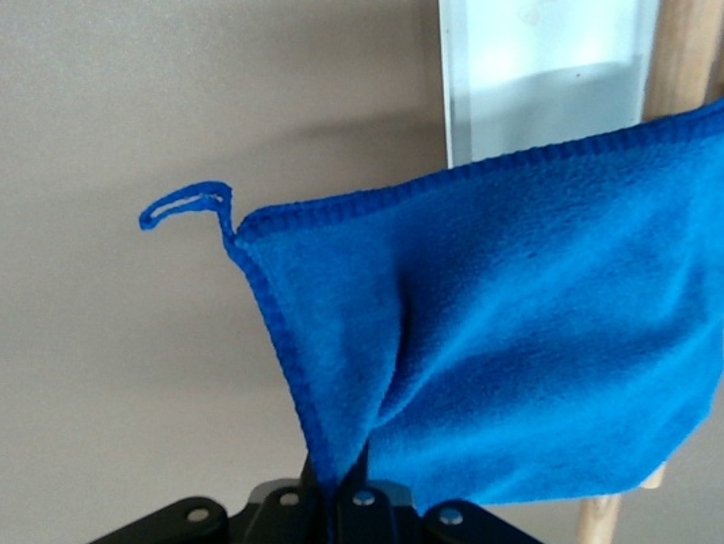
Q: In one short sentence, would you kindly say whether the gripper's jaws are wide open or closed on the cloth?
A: The gripper's jaws are closed on the cloth.
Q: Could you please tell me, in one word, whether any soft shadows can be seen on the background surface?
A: Yes
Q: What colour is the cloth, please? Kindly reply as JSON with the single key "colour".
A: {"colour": "blue"}
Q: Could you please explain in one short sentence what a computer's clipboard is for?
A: A clipboard temporarily holds copied or cut data so that it can be pasted elsewhere.
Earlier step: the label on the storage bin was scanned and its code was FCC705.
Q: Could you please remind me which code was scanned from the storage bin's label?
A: The code was FCC705.
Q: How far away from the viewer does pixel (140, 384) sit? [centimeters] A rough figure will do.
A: 32
